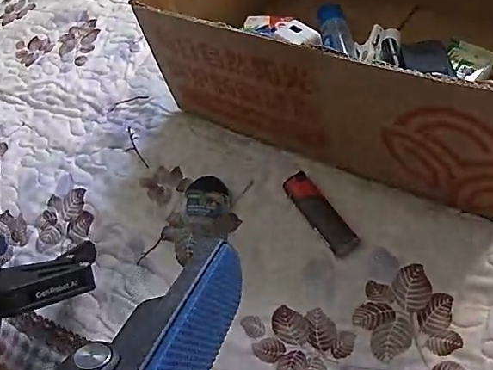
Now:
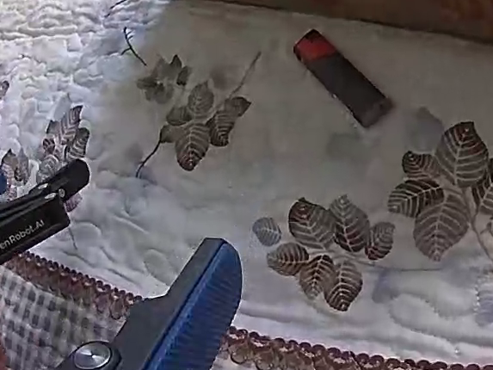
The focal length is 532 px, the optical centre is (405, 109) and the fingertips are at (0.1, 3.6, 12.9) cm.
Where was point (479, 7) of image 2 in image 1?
[438, 179]
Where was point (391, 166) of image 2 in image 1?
[356, 290]
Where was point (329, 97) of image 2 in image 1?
[310, 229]
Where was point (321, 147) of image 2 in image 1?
[301, 268]
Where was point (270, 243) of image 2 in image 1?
[255, 336]
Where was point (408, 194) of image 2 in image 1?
[368, 313]
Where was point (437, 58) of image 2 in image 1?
[400, 212]
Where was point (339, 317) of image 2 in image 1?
out of view
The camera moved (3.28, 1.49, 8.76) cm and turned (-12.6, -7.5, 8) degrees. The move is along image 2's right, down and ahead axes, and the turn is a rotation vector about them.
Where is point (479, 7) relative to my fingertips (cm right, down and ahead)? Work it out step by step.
Match in image 1: (438, 179)
Lens distortion: small
Corrected for the turn = (438, 179) rotated by (12.6, 7.5, -8) degrees = (510, 52)
Shift in y = 52 - 7 = 45 px
Pixels from centre = 52 - 109 = -57 px
Depth = (focal length × move down - pixels from centre × move ahead) / shift = (532 × 1.49 - (-57) × 8.76) / 45 = (792.68 - (-499.32)) / 45 = 1292 / 45 = 28.7 cm
Right of the camera = (x - centre x) × depth / focal length = (479 - 405) × 28.7 / 532 = 4.0 cm
Down from the camera = (y - centre y) × depth / focal length = (7 - 109) × 28.7 / 532 = -5.5 cm
From the fingertips = (right, down, depth) - fingertips = (4.0, -5.5, 28.7) - (0.1, 3.6, 12.9) = (3.9, -9.1, 15.8) cm
Is that point where the fingertips would close? no
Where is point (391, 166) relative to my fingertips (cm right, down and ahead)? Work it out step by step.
Match in image 1: (356, 290)
Lens distortion: small
Corrected for the turn = (356, 290) rotated by (12.6, 7.5, -8) degrees = (443, 167)
Shift in x = 443 - 391 = 52 px
Pixels from centre = 443 - 405 = 38 px
Depth = (focal length × move right - pixels from centre × move ahead) / shift = (532 × 3.28 - 38 × 8.76) / 52 = (1744.96 - 332.88) / 52 = 1412.08 / 52 = 27.2 cm
Right of the camera = (x - centre x) × depth / focal length = (391 - 405) × 27.2 / 532 = -0.7 cm
Down from the camera = (y - centre y) × depth / focal length = (166 - 109) × 27.2 / 532 = 2.9 cm
From the fingertips = (right, down, depth) - fingertips = (-0.7, 2.9, 27.2) - (0.1, 3.6, 12.9) = (-0.8, -0.7, 14.3) cm
Is that point where the fingertips would close? no
